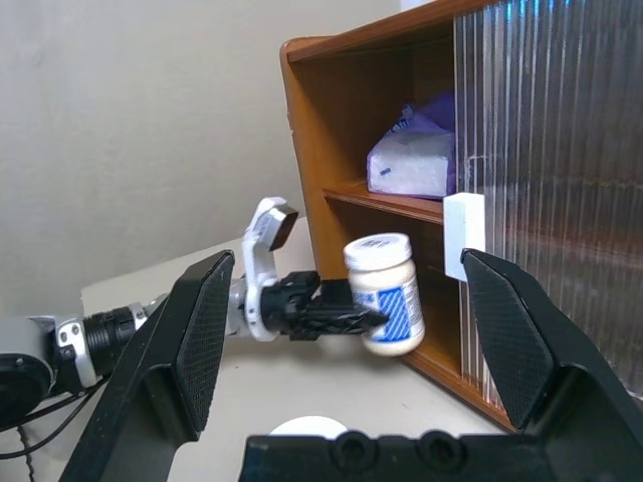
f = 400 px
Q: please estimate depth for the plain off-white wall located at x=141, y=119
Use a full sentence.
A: From where the picture was taken, the plain off-white wall located at x=141, y=119 is about 89.2cm away.
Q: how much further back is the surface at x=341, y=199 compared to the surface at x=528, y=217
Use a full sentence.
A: In this image, the surface at x=341, y=199 is behind the surface at x=528, y=217 by roughly 16.7cm.
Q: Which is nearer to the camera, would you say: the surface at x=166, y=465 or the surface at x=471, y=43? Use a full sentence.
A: Between the surface at x=166, y=465 and the surface at x=471, y=43, the lens is nearest to the surface at x=166, y=465.
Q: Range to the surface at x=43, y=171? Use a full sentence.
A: From where the picture was taken, the surface at x=43, y=171 is about 81.9cm away.
